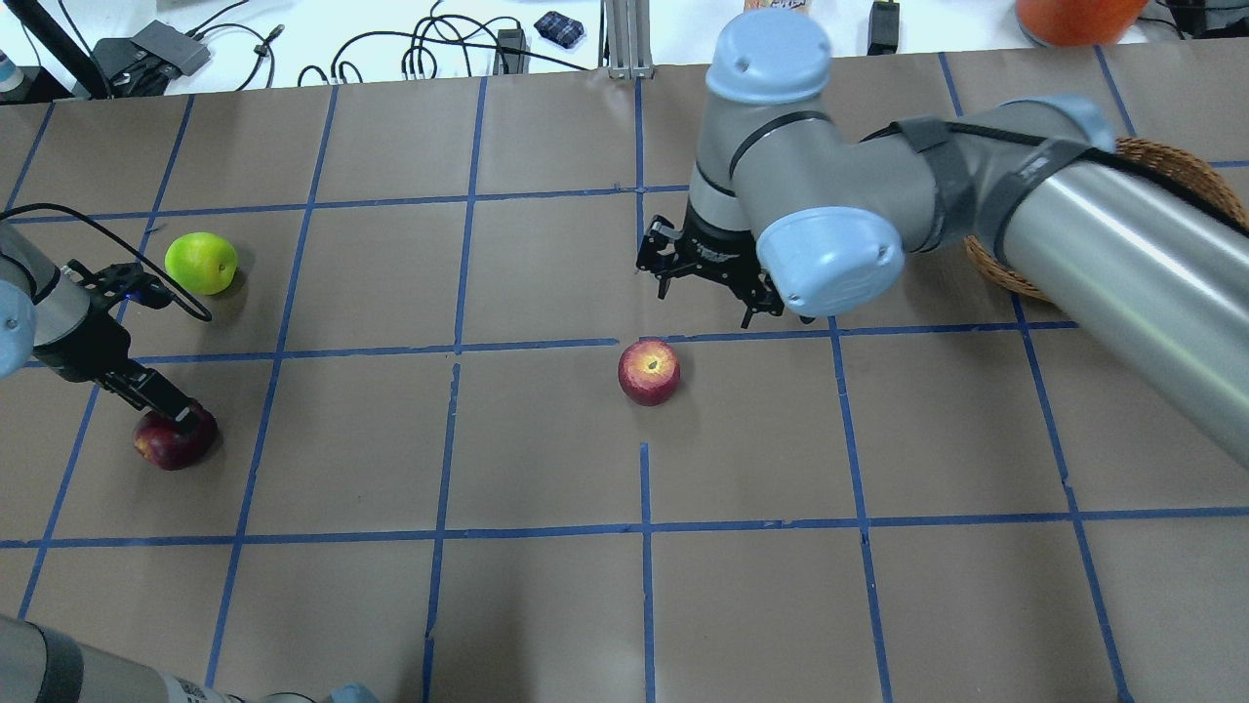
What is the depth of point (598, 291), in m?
0.917
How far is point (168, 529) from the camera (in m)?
0.813
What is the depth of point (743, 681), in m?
0.714
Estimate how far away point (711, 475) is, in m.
0.805
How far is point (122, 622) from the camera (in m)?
0.774
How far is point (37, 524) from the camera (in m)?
0.830
